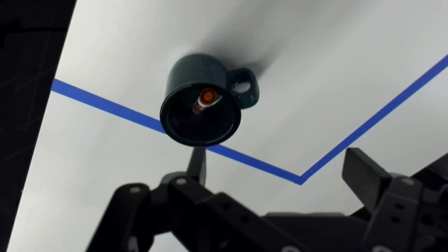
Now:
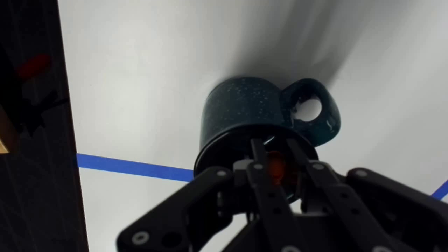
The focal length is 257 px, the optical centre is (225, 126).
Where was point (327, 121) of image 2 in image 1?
[251, 95]
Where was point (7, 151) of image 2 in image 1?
out of view
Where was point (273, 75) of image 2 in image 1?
[225, 60]
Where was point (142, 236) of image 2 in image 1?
on the gripper
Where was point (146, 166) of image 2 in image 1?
[111, 104]
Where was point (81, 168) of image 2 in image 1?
[53, 92]
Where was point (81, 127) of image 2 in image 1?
[67, 57]
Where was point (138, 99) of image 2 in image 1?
[123, 49]
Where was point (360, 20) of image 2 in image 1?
[285, 40]
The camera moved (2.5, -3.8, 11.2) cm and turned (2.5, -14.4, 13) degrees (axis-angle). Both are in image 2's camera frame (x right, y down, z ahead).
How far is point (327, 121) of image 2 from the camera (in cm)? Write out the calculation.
Same point in image 1: (251, 95)
Lens distortion: small
With the camera's turn undone = (251, 95) rotated by (-2.5, 14.4, -13) degrees = (312, 92)
Shift in y = 92 - 121 = -29 px
Pixels from centre = 92 - 126 = -34 px
Depth = (focal length · move down - pixels from centre · move ahead) / shift = (257 · (-3.8) - (-34) · 11.2) / (-29) = (-976.6 - (-380.8)) / (-29) = -595.8 / (-29) = 20.5 cm
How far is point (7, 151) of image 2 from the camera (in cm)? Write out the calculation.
Same point in image 1: out of view, so can't triangulate
Depth ≈ 34.5 cm
